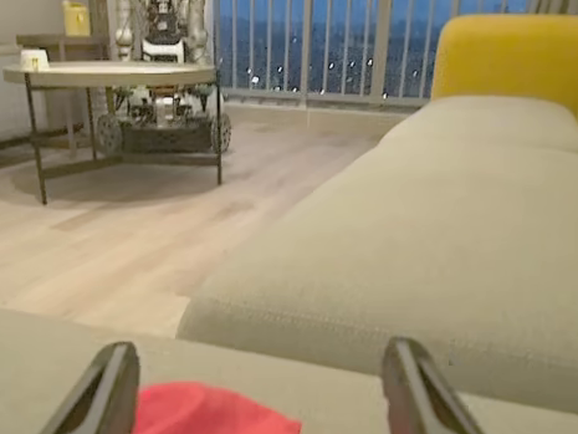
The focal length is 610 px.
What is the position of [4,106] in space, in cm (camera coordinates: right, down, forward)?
(-115.0, -44.8, 246.9)

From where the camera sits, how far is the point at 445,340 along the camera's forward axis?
57.8cm

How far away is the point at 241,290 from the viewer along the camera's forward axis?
0.668 metres

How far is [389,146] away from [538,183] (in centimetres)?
44.2

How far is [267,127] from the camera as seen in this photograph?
3.565 meters

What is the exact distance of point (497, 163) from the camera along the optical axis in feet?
3.966

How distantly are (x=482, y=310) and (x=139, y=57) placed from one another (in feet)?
8.199

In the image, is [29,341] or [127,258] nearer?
[29,341]

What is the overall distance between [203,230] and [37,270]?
49.7 cm

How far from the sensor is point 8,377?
0.425m

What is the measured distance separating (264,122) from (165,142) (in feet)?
3.284

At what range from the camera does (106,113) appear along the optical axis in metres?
2.728

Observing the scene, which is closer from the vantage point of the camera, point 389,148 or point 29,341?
point 29,341

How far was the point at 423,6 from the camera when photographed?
10.865 ft

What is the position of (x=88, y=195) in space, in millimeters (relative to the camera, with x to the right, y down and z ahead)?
(-712, -74, 2188)

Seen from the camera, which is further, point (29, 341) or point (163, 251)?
point (163, 251)

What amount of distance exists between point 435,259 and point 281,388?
34.0 cm

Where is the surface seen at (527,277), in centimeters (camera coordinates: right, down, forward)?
(25.6, 6.6, 67.6)

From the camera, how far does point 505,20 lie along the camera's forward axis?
241.2 cm

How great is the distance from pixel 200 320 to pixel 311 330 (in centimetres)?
12.7

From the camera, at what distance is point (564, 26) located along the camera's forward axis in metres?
2.278
